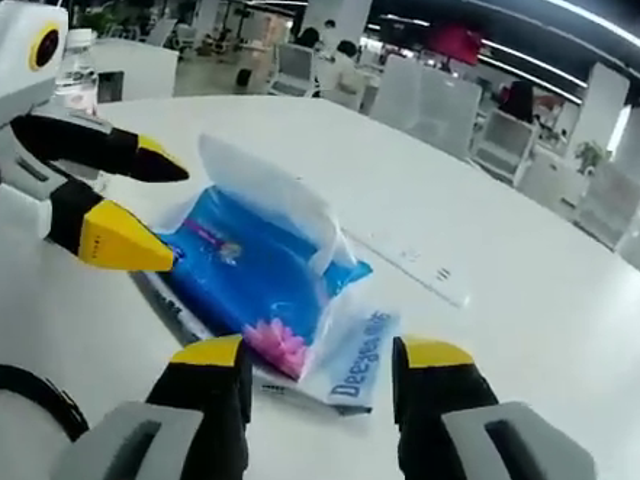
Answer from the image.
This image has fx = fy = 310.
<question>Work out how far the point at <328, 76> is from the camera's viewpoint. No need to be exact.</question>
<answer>246 cm</answer>
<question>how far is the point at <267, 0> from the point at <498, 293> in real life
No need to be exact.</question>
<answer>544 cm</answer>
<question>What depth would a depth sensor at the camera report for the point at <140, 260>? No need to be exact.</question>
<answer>12 cm</answer>
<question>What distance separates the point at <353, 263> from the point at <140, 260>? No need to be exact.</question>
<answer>11 cm</answer>
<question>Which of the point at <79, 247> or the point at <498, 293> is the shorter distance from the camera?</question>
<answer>the point at <79, 247></answer>
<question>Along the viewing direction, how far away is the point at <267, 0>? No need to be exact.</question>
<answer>390 cm</answer>
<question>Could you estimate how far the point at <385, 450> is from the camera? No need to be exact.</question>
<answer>15 cm</answer>
